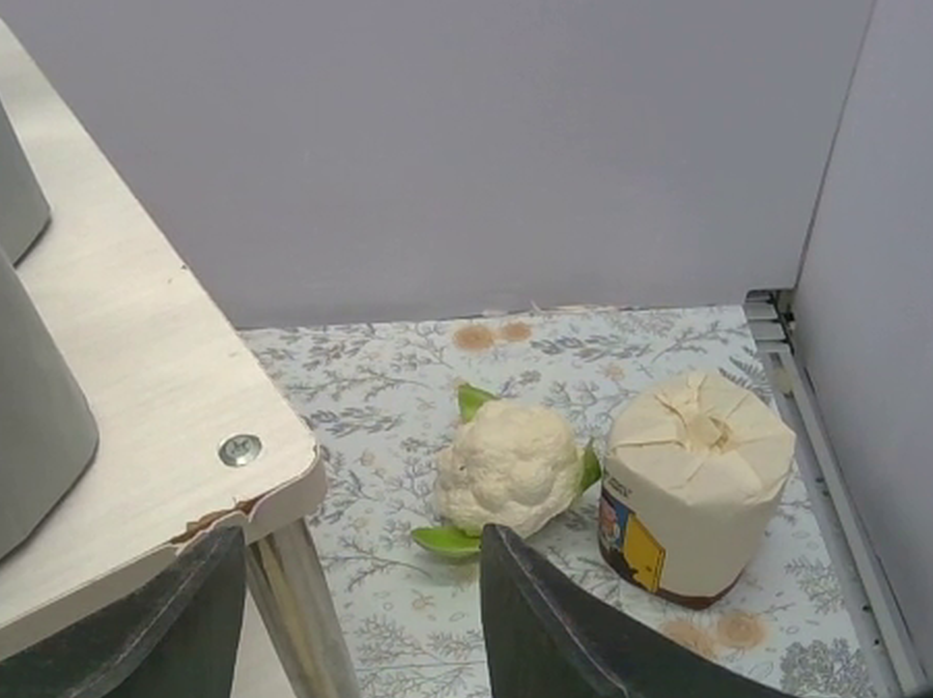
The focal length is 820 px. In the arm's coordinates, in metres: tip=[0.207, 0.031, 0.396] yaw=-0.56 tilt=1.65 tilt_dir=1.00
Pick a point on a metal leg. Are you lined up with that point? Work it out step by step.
Metal leg: at (287, 576)
Where the gripper would land, going straight down: below the picture
Offset right in the picture ≈ -0.037 m
Offset up in the picture ≈ 0.055 m
Picture right, in the arm's axes = (cos(yaw), sin(yaw)) = (cos(-0.56), sin(-0.56)) = (0.847, -0.531)
Picture up, in the arm's axes = (-sin(yaw), cos(yaw)) = (0.531, 0.847)
Move = offset right × picture right + offset up × picture up = -0.037 × (0.847, -0.531) + 0.055 × (0.531, 0.847) = (-0.002, 0.066) m
New position = tip + move = (0.207, 0.031) + (-0.002, 0.066) = (0.205, 0.097) m
Length of the move = √((-0.002)² + 0.066²) = 0.066 m
Lined up (within 0.02 m)? 0.066 ≥ 0.02, so no
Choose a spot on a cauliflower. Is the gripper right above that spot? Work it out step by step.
Cauliflower: at (513, 467)
Where the gripper would land, going straight down: below the picture
Offset right in the picture ≈ 0.055 m
Offset up in the picture ≈ 0.291 m
Picture right, in the arm's axes = (cos(yaw), sin(yaw)) = (cos(-0.56), sin(-0.56)) = (0.847, -0.531)
Picture up, in the arm's axes = (-sin(yaw), cos(yaw)) = (0.531, 0.847)
Move = offset right × picture right + offset up × picture up = 0.055 × (0.847, -0.531) + 0.291 × (0.531, 0.847) = (0.201, 0.217) m
New position = tip + move = (0.207, 0.031) + (0.201, 0.217) = (0.408, 0.248) m
Length of the move = √(0.201² + 0.217²) = 0.296 m
Lined up (within 0.02 m)? 0.296 ≥ 0.02, so no
